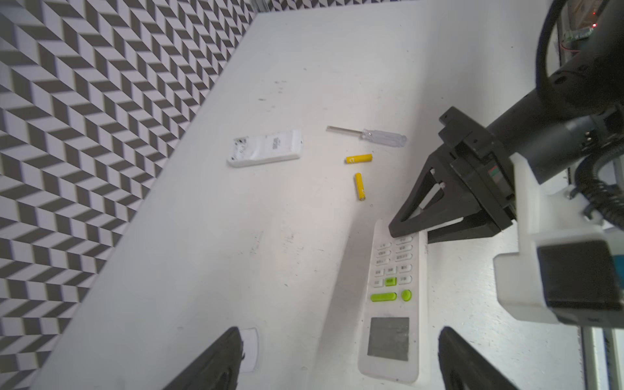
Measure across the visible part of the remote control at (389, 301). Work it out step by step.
Actual size ≈ 5.3 cm
Edges: (365, 300), (426, 304)
Size in pixels = √((426 − 365)² + (304 − 300)²) = 61 px
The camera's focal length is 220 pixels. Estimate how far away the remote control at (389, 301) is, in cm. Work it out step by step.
Distance = focal length × actual size ÷ size in pixels = 220 × 5.3 ÷ 61 = 19.1 cm
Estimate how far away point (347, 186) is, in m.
0.355
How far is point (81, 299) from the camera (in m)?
0.393
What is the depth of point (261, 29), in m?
0.597
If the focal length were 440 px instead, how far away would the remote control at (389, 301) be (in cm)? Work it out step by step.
Distance = focal length × actual size ÷ size in pixels = 440 × 5.3 ÷ 61 = 38.2 cm
